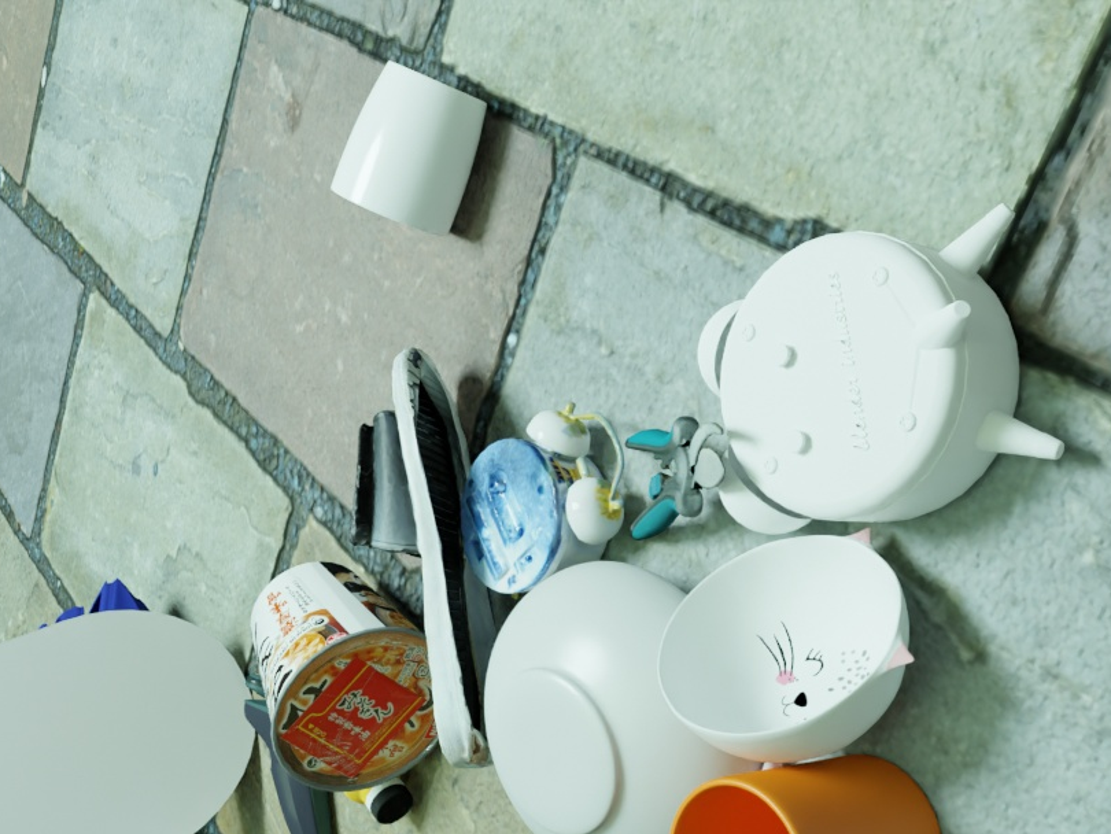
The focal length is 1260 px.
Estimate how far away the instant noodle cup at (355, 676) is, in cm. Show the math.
Edge pixels: (337, 563), (337, 791)
Actual span parallel to the image plane ~ 15.2 cm
Span in pixels = 791 - 563 = 228 px
Depth = focal length * actual span / span in pixels = 1260 * 15.2 / 228 = 84.0 cm
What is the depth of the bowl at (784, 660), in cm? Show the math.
Edge pixels: (658, 657), (911, 657)
Actual span parallel to the image plane ~ 11.4 cm
Span in pixels = 911 - 658 = 253 px
Depth = focal length * actual span / span in pixels = 1260 * 11.4 / 253 = 56.8 cm
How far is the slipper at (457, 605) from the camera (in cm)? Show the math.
Edge pixels: (396, 357), (470, 767)
Actual span parallel to the image plane ~ 25.3 cm
Span in pixels = sqrt((470 - 396)**2 + (767 - 357)**2) = 417 px
Depth = focal length * actual span / span in pixels = 1260 * 25.3 / 417 = 76.4 cm
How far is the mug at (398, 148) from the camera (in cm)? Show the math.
Edge pixels: (440, 82), (385, 219)
Actual span parallel to the image plane ~ 9.7 cm
Span in pixels = sqrt((440 - 385)**2 + (219 - 82)**2) = 148 px
Depth = focal length * actual span / span in pixels = 1260 * 9.7 / 148 = 82.6 cm
